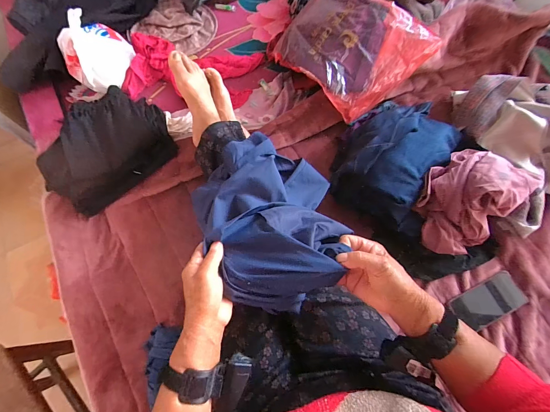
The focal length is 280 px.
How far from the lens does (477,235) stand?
1.930 ft

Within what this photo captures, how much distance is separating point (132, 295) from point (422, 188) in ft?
2.27

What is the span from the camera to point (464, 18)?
0.78 meters

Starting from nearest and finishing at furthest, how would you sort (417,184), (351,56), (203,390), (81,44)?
(203,390) → (417,184) → (351,56) → (81,44)

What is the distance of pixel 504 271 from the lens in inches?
25.37

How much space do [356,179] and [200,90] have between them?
395 mm

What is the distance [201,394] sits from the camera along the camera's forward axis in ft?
1.07

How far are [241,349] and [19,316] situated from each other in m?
1.30

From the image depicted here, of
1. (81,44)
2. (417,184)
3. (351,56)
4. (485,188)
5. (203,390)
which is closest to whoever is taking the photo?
(203,390)

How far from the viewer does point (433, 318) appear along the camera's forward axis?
1.180ft

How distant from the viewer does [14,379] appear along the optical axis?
0.74 meters

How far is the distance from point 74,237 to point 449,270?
0.87 metres

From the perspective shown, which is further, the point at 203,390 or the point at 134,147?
the point at 134,147

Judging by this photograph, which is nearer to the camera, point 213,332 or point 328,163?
point 213,332

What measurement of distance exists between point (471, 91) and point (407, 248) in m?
0.45

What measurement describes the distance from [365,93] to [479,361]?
60.9cm

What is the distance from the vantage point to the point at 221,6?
3.224 feet

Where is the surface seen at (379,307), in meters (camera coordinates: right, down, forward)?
(0.143, 0.139, 0.387)

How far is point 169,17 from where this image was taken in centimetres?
95.1

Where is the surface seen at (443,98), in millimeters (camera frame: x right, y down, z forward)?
(468, -301, 787)

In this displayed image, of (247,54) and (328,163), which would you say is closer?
(328,163)

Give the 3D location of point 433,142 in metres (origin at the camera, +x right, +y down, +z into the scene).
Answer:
(0.366, -0.146, 0.652)

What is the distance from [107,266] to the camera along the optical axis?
2.177 ft
